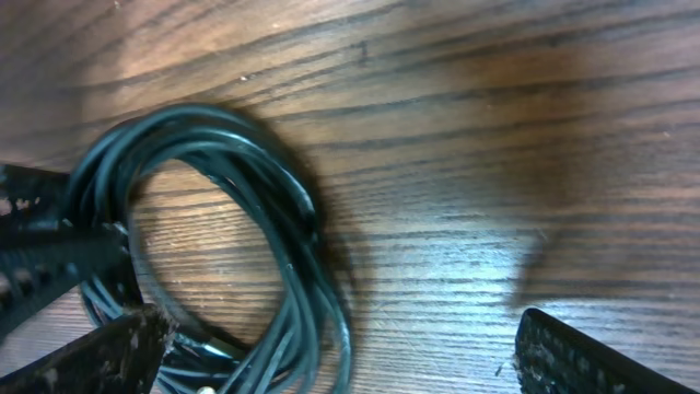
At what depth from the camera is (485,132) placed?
89 mm

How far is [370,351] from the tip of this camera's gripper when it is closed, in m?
0.043

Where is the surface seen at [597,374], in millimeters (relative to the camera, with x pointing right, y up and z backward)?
(47, -34, -66)

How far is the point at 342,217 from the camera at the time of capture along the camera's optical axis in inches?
4.39

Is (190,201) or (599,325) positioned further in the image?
(190,201)

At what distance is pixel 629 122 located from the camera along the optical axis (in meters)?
0.078

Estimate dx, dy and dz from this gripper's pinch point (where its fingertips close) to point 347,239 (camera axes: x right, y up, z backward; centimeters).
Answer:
(0.0, 2.1, -1.9)

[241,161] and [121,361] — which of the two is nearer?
[121,361]

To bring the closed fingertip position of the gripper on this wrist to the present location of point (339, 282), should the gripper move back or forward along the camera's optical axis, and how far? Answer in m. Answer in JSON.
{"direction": "forward", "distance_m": 0.027}

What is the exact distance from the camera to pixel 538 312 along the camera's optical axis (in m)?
0.089

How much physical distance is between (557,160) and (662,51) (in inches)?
1.11

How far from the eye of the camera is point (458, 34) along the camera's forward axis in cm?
8.2

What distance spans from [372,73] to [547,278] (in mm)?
73

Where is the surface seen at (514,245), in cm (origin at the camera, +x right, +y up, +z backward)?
(4.6, -1.4, -9.7)

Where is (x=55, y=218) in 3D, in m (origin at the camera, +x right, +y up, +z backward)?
(-0.108, -0.009, -0.130)

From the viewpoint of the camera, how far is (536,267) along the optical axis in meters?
0.097

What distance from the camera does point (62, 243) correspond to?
10.7 centimetres

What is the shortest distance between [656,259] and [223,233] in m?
0.130

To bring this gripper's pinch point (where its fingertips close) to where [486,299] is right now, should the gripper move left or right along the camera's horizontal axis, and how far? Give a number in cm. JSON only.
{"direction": "right", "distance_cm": 4.2}

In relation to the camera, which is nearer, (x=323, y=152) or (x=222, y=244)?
(x=323, y=152)

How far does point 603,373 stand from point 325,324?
8.7 cm

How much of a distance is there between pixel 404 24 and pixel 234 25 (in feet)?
0.156

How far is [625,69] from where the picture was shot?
0.245 feet

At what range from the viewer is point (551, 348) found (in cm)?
7.9

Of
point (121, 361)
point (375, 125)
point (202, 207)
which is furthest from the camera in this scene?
point (202, 207)

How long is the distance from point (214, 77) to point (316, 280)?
2.84 inches

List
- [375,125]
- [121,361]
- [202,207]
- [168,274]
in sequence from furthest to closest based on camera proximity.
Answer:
[168,274]
[202,207]
[375,125]
[121,361]
